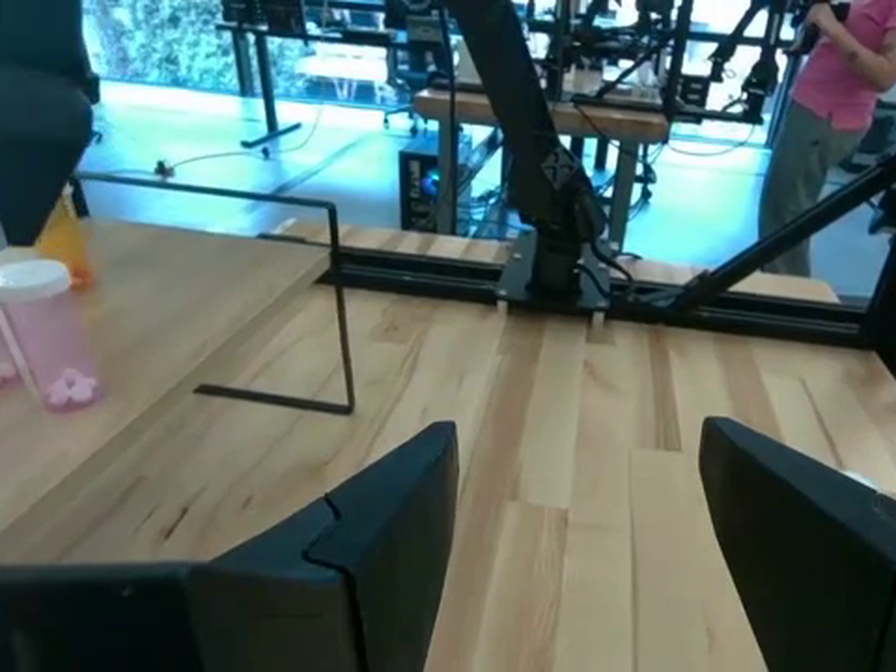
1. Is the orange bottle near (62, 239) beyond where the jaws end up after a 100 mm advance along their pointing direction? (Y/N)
Y
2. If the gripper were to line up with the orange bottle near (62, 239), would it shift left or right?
left
